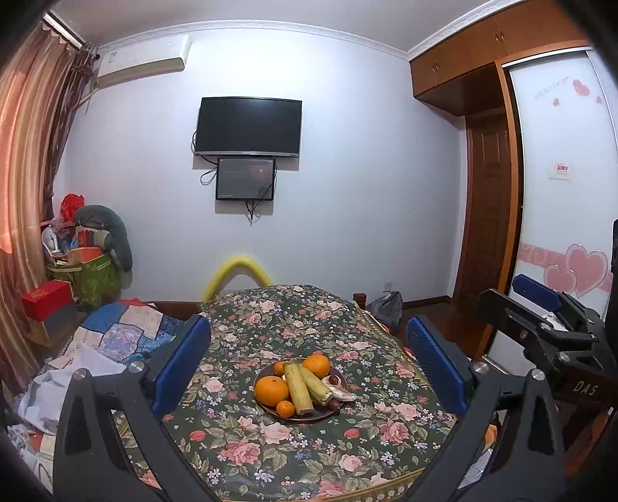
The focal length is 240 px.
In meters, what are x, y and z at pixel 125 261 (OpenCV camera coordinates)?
(-1.330, 0.089, 1.339)

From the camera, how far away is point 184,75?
126.0 cm

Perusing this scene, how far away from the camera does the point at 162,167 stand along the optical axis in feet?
4.549

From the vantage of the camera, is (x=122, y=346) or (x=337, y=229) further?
(x=337, y=229)

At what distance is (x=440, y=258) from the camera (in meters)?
2.160

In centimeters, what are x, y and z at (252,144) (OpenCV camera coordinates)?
(-38.3, -70.4, 145.9)

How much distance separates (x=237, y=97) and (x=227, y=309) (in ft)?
4.615

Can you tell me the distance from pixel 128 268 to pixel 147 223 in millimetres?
374

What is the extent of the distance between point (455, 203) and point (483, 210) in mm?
348

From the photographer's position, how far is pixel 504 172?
4.855 ft

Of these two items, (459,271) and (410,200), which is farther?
(459,271)

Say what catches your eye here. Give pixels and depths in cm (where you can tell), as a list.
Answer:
- floral cloth (270, 328): 73.9 cm
- dark round plate (267, 405): 36.8 cm
- door (486, 216): 174.5 cm
- wardrobe (559, 192)

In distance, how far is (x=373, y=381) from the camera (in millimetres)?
473

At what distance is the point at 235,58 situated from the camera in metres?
1.330

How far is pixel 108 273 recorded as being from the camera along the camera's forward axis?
1218mm

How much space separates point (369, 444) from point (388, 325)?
139.1 cm

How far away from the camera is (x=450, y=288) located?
7.319 ft

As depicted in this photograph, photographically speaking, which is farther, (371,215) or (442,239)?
(442,239)
